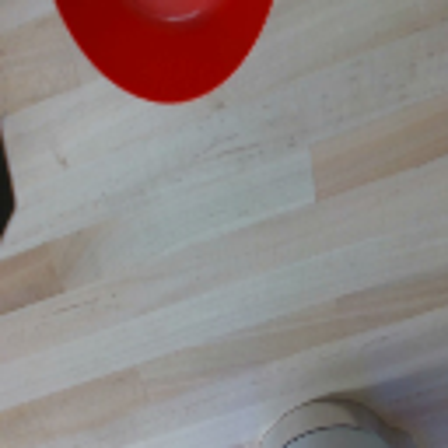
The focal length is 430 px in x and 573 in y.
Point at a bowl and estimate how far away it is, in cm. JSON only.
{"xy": [166, 43], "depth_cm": 24.2}
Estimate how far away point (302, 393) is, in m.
0.371
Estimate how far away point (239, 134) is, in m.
0.280
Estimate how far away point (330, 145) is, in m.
0.284
